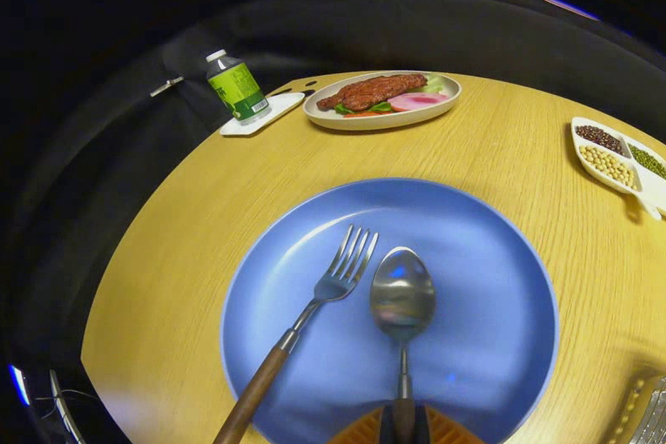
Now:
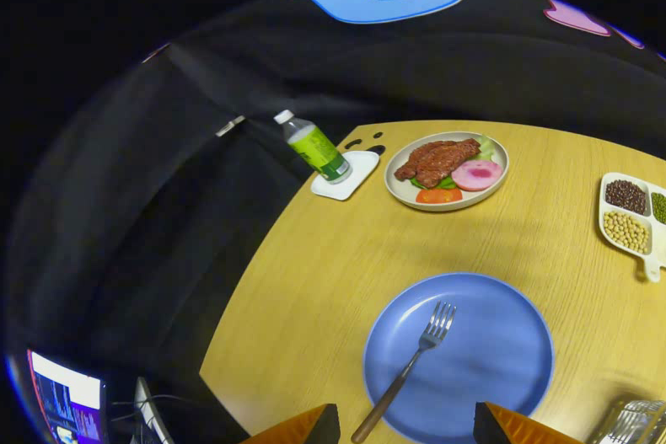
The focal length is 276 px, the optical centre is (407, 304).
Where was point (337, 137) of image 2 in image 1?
[267, 88]
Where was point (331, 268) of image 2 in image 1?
[214, 203]
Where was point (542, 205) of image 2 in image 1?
[500, 132]
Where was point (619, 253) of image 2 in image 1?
[602, 187]
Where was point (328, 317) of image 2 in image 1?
[196, 266]
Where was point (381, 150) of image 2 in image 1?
[310, 92]
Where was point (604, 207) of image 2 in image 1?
[579, 141]
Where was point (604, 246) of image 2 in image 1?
[583, 178]
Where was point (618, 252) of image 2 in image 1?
[601, 186]
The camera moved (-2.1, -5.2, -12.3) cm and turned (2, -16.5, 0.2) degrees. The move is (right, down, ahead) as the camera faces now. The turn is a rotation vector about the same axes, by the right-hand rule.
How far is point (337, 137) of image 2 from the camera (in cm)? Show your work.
In image 1: (267, 88)
Lens distortion: too large to triangulate
Depth by eye ≈ 67.4 cm
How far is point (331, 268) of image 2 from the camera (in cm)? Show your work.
In image 1: (214, 203)
Lens distortion: too large to triangulate
Depth by eye ≈ 40.3 cm
